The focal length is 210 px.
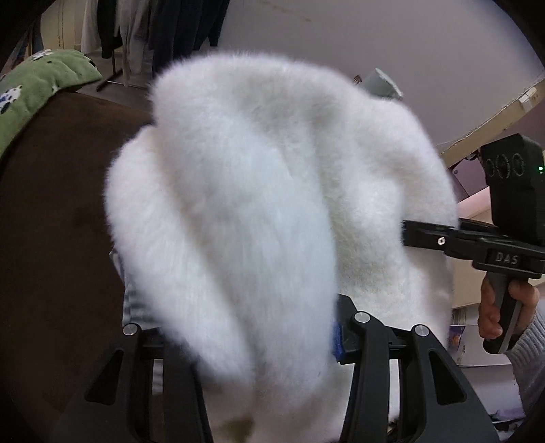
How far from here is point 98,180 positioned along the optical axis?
10.47 inches

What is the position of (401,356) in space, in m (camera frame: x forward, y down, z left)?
(0.063, 0.054, -0.053)

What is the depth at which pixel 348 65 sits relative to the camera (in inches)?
42.79

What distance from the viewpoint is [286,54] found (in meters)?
1.16

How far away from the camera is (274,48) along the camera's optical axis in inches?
44.65

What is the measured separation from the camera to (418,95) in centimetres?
102.2

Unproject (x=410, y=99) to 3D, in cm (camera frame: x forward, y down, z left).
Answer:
(108.1, -93.2, -100.2)

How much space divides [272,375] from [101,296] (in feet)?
1.01

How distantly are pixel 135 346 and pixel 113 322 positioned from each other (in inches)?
10.30

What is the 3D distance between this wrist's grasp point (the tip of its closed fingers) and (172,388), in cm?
9.3

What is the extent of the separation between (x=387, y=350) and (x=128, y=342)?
0.10m

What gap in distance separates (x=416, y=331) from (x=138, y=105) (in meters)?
1.49

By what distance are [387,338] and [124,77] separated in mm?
1865

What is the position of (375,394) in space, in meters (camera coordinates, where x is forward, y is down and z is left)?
(0.040, 0.047, -0.029)

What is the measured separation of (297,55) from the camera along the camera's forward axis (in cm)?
113.9

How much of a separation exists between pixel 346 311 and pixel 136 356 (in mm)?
89

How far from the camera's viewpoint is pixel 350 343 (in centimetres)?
6.7

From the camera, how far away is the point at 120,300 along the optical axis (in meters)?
0.24

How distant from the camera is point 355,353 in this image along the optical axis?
64 mm
